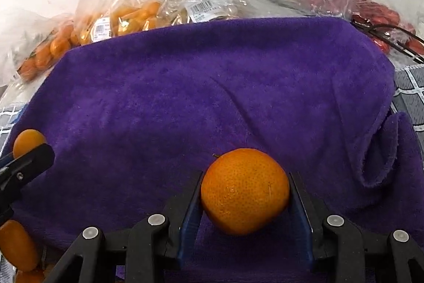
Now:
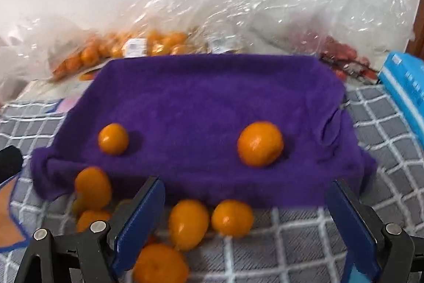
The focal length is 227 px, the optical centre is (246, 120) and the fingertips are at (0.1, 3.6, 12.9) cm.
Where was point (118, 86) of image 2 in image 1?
[72, 83]
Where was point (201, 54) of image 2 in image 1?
[174, 26]
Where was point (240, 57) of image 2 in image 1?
[229, 25]
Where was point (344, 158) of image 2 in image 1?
[405, 208]
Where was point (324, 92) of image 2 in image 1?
[363, 76]
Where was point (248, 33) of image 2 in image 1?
out of view
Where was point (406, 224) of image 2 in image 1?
out of view
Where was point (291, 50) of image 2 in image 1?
[308, 10]
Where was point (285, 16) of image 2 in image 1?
out of view
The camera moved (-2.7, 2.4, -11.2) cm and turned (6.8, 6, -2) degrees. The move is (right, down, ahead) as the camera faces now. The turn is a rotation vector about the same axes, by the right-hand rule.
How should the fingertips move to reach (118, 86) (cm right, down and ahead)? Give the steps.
Match in image 1: (72, 83)
Lens distortion: too large to triangulate
Depth by eye ~ 29.6 cm
Right of the camera ~ -19.0 cm
Down from the camera ~ -5.0 cm
Offset = (right, down, depth) - fingertips = (-19.0, -5.0, 29.6) - (0.1, 3.6, 12.9) = (-19.1, -8.6, 16.7) cm
Would closing now pinch that exact spot? no
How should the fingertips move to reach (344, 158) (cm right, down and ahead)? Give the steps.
Match in image 1: (405, 208)
Lens distortion: too large to triangulate
Depth by eye ~ 20.4 cm
Right of the camera ~ 9.6 cm
Down from the camera ~ 3.7 cm
Offset = (right, down, depth) - fingertips = (9.6, 3.7, 20.4) - (0.1, 3.6, 12.9) = (9.5, 0.1, 7.5) cm
Would closing now pinch that exact spot? no
